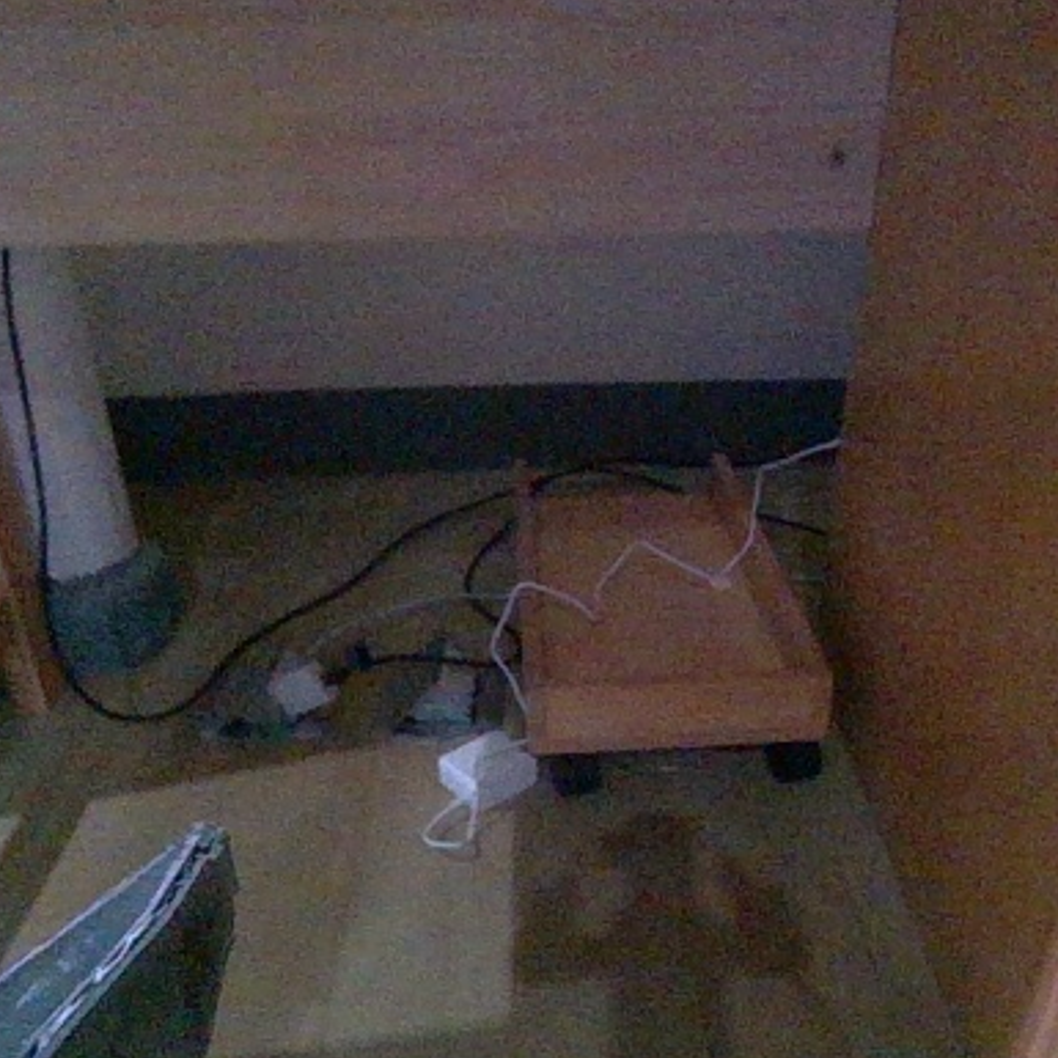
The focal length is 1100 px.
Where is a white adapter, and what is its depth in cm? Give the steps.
Location: (485, 773)
Edges: (449, 790), (526, 752)
Size in pixels = sqrt((526 - 449)^2 + (790 - 752)^2) = 86 px
Physical size ≈ 7.4 cm
Distance from the camera = focal length * physical size / size in pixels = 1100 * 7.4 / 86 = 94.7 cm
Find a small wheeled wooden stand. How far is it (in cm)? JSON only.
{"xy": [740, 638], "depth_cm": 105.6}
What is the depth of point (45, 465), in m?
1.035
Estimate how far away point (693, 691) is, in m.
0.917
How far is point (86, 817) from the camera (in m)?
0.920
